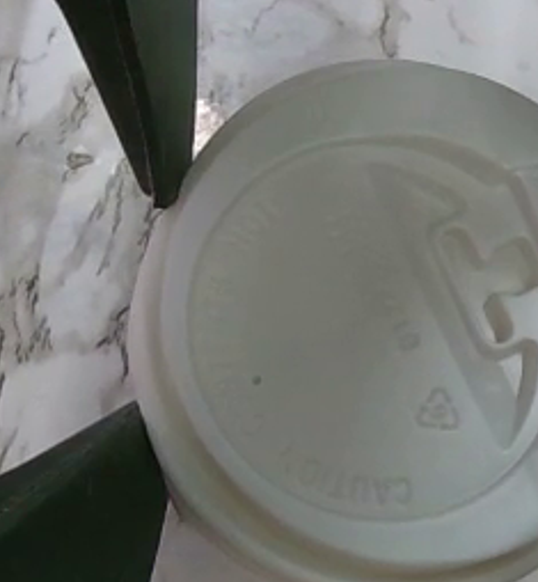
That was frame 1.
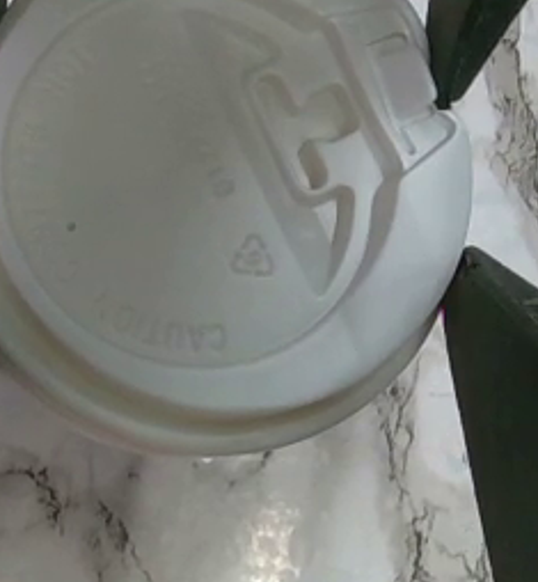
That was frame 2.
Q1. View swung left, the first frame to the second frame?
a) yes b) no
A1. b

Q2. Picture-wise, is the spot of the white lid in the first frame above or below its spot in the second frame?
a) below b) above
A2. a

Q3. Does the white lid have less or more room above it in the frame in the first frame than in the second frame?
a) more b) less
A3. a

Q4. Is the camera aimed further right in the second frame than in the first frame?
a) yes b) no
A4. a

